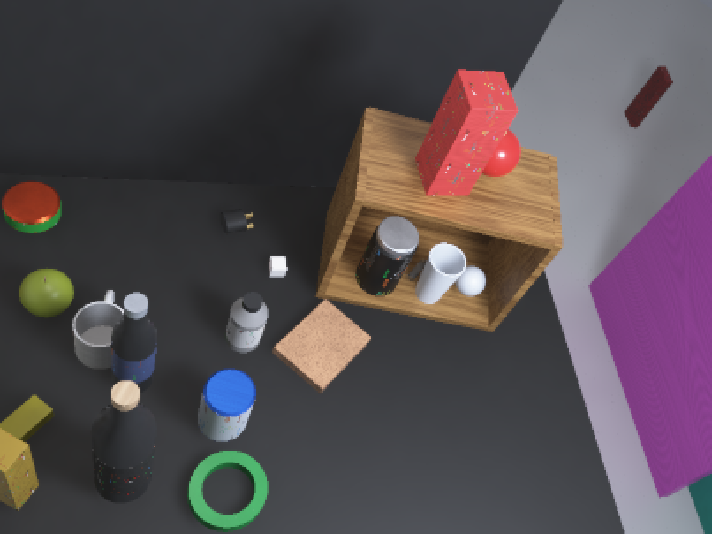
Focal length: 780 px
<question>Distance of point (327, 347) relative to point (502, 271)?
(A) 1.40 m (B) 2.80 m (C) 0.35 m (D) 0.70 m</question>
<answer>(C)</answer>
<question>The bottle at (135, 343) to the can at (32, 207), how far?
(A) 0.22 m (B) 0.37 m</question>
<answer>(B)</answer>
<question>Say which is more distant from the camera: the cup at (437, 282) or the bottle at (135, 343).
(A) the bottle (B) the cup</question>
<answer>(B)</answer>
